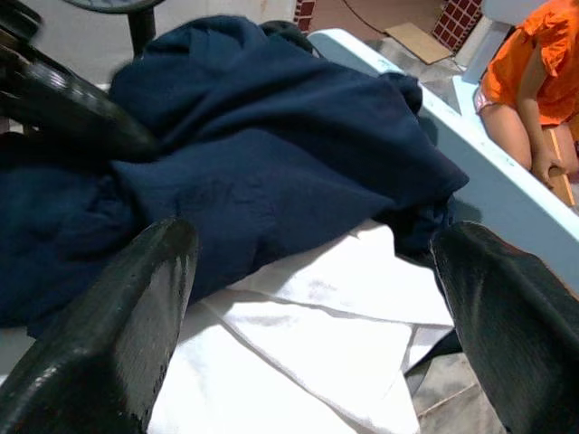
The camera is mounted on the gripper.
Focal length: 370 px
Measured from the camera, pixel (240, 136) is 19.4 cm away.
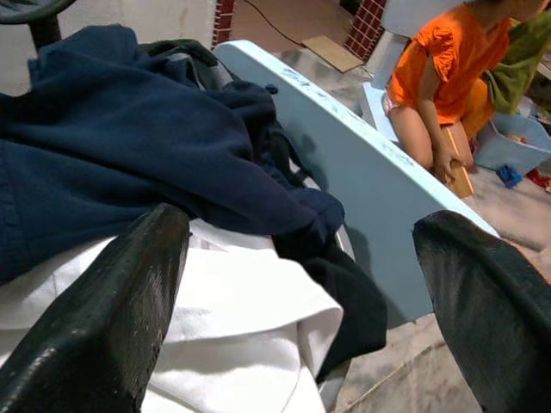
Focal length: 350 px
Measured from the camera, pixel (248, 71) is 36.4 cm away.
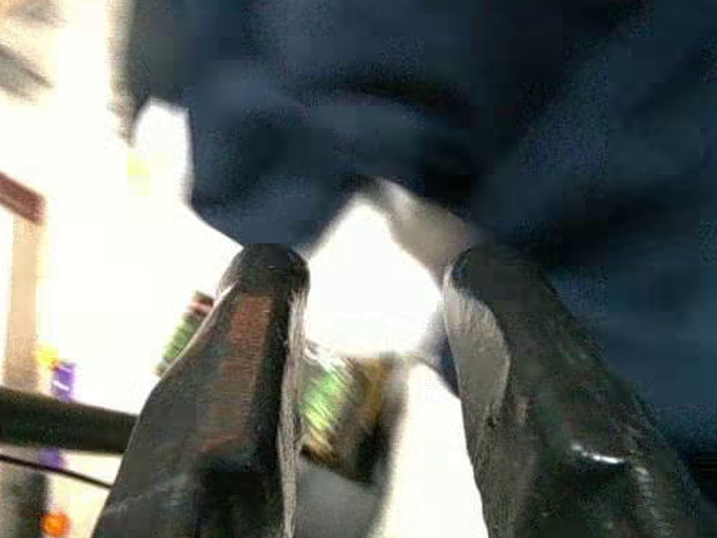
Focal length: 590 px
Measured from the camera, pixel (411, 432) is 74.2 cm away.
